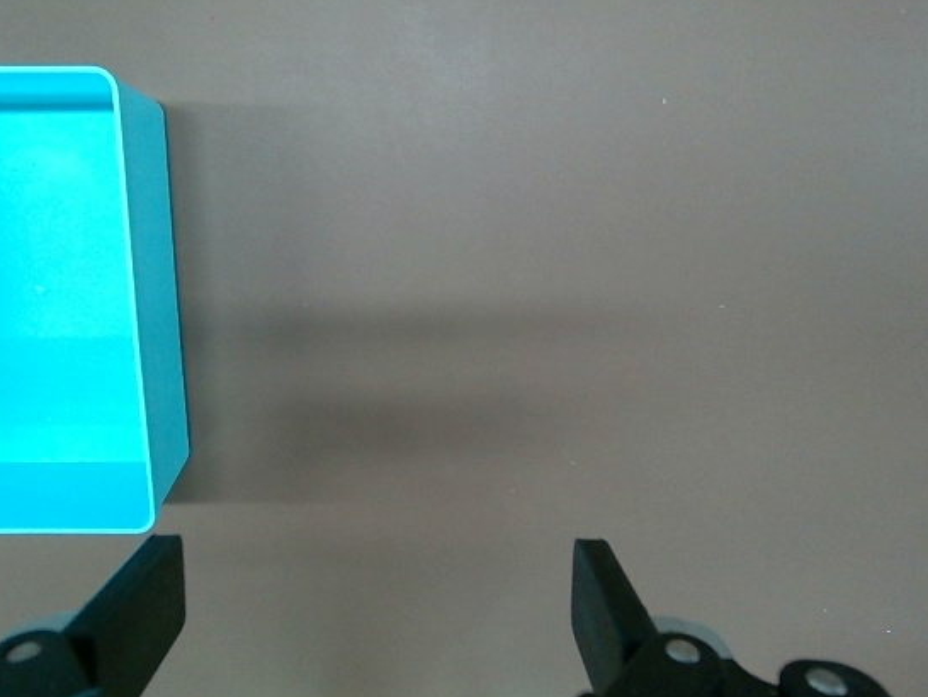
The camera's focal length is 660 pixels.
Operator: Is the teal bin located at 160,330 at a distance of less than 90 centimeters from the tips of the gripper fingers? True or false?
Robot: True.
